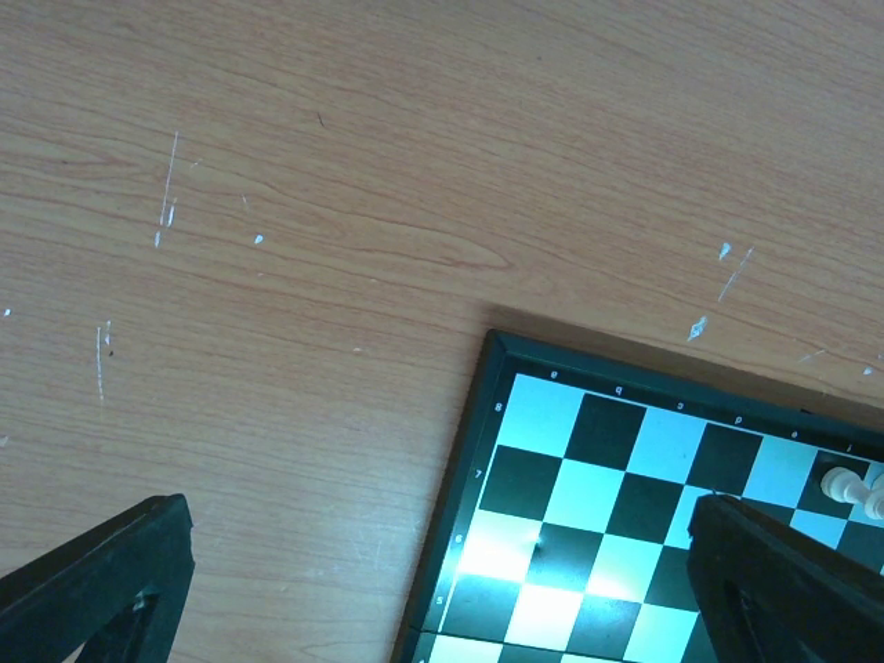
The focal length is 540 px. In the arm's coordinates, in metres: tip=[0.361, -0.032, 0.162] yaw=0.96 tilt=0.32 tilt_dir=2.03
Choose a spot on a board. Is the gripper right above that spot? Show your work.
Board: at (584, 462)
Going straight down, the gripper lands at: (388, 362)
Offset right in the image ≈ 0.087 m
Offset up in the image ≈ -0.045 m
Image right, in the arm's axes = (cos(yaw), sin(yaw)) = (cos(0.96), sin(0.96)) = (0.574, 0.819)
Image up, in the arm's axes = (-sin(yaw), cos(yaw)) = (-0.819, 0.574)
Move = offset right × image right + offset up × image up = 0.087 × (0.574, 0.819) + (-0.045) × (-0.819, 0.574) = (0.087, 0.045) m
Target = tip + move = (0.361, -0.032) + (0.087, 0.045) = (0.448, 0.013) m
Length of the move = √(0.087² + 0.045²) = 0.098 m
Lined up (within 0.02 m)? 0.098 ≥ 0.02, so no
